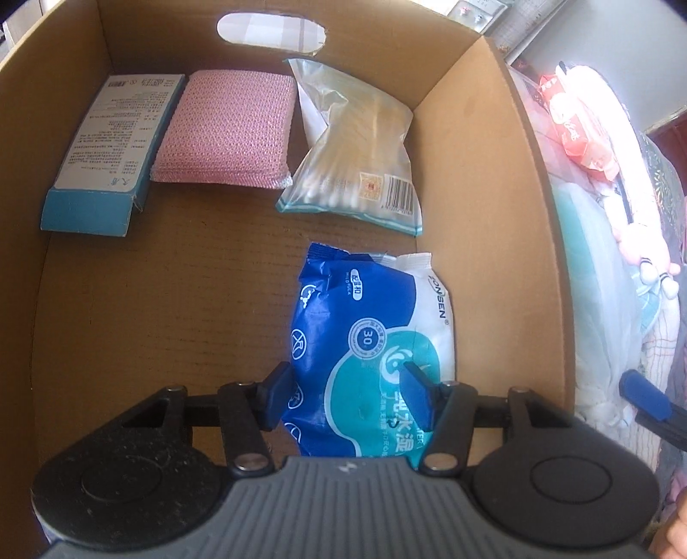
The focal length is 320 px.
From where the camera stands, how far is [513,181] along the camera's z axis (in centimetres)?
14.2

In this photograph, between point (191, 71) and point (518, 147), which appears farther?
point (191, 71)

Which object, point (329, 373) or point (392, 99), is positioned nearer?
point (329, 373)

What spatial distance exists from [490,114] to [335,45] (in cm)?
11.4

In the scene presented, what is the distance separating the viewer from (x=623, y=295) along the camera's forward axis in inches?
5.77

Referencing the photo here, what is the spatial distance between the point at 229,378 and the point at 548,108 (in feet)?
1.85

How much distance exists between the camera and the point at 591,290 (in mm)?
155

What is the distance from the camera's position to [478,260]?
6.53 inches

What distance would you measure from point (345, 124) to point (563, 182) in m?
0.35

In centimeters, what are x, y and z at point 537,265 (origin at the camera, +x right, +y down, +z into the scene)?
(8.6, -1.3, 12.7)

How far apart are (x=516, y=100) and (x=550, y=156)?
0.29 m

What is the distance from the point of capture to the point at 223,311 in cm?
17.5

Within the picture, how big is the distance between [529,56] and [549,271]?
81.09 inches

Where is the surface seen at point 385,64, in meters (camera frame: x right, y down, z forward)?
(0.028, -0.166, 0.188)

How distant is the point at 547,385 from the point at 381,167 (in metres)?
0.15

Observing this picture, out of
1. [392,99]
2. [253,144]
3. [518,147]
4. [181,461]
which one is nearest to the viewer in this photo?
[181,461]

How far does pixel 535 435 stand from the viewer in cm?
6.2

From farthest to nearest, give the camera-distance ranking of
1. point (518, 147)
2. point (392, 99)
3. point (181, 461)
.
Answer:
point (392, 99), point (518, 147), point (181, 461)

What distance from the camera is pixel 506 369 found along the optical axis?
0.456ft

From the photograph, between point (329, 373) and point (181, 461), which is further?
point (329, 373)

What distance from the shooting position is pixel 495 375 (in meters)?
0.14

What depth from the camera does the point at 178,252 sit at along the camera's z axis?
0.563 feet

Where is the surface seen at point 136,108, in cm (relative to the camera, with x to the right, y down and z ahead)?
(-14.2, -12.4, 15.3)
